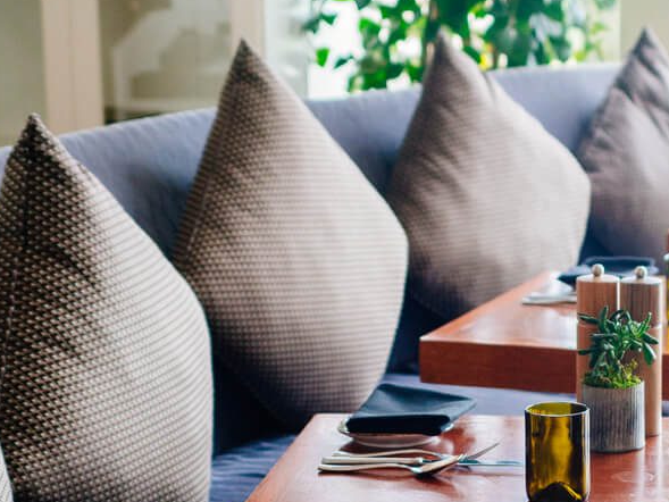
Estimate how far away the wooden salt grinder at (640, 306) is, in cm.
204.3
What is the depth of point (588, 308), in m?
2.04
